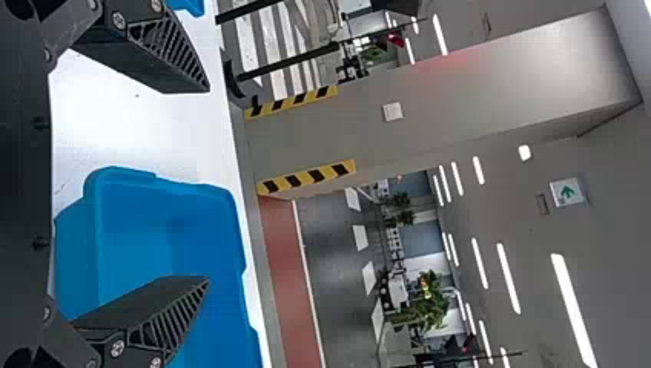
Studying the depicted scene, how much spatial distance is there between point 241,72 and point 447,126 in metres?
1.81

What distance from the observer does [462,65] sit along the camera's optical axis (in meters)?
2.41

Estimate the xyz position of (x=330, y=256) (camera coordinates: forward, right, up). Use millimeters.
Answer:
(4622, 3, -1032)

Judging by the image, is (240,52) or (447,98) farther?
(240,52)

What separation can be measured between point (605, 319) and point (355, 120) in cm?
314.3

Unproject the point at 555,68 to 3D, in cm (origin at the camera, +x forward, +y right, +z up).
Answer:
(225.4, 153.0, 78.1)

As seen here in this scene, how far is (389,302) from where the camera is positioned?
9032mm

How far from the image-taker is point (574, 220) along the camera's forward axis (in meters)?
3.31

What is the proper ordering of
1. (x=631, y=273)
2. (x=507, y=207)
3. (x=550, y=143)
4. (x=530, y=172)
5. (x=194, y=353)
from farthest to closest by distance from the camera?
(x=507, y=207) > (x=530, y=172) > (x=550, y=143) > (x=631, y=273) > (x=194, y=353)

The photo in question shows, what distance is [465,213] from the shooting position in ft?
26.65

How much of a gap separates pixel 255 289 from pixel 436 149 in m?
2.03

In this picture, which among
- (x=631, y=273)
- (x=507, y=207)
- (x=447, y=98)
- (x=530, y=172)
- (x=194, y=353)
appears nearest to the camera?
(x=194, y=353)

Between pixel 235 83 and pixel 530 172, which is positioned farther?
pixel 530 172

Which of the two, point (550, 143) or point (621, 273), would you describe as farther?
point (550, 143)

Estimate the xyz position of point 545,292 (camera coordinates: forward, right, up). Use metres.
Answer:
(4.562, 2.969, -1.518)

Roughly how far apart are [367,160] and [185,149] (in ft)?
6.55

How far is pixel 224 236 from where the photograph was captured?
48.1 cm

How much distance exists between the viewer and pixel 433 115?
7.869 feet

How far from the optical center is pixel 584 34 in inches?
88.41

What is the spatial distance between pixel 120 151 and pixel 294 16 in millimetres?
6322

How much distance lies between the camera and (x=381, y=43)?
24.527 ft

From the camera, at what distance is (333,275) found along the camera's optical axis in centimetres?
450.1

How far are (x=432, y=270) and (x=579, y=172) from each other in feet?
25.22
